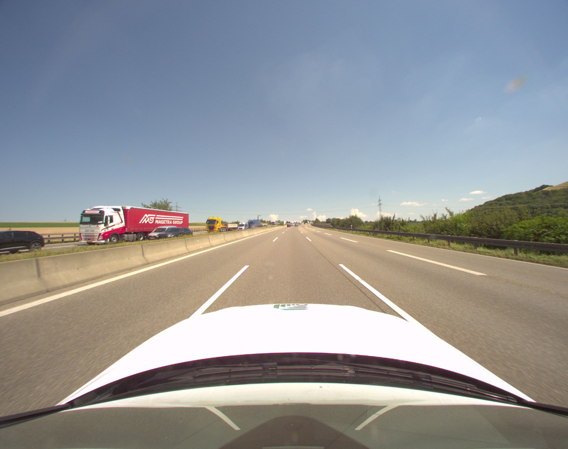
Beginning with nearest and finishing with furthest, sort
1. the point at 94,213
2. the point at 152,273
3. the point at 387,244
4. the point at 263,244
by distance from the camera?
the point at 152,273
the point at 387,244
the point at 263,244
the point at 94,213

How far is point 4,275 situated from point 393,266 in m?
10.2

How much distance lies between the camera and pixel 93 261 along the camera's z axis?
6.45m

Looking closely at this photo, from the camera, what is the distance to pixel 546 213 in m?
11.5

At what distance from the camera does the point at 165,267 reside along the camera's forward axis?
8056 mm

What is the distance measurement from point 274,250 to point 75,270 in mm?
8735

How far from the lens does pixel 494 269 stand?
23.2 ft

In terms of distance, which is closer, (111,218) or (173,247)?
(173,247)

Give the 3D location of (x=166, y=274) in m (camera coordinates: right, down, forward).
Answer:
(-3.93, 1.65, 6.90)

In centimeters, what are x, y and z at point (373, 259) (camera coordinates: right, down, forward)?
(368, 155, 920)

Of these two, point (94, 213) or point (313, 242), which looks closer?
point (313, 242)

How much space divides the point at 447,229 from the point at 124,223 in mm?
31760

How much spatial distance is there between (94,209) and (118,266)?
748 inches

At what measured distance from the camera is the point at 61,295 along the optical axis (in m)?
4.84

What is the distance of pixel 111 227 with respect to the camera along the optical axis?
21.4m

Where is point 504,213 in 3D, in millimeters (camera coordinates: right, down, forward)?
(14460, -666, 14191)

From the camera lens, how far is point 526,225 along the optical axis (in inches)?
477

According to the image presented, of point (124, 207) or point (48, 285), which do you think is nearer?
point (48, 285)

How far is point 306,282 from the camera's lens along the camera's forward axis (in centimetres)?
559

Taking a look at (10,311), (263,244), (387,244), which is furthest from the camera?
(263,244)

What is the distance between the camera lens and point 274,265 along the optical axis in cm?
800

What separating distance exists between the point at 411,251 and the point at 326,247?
16.3 feet

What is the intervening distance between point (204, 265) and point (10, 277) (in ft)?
15.1
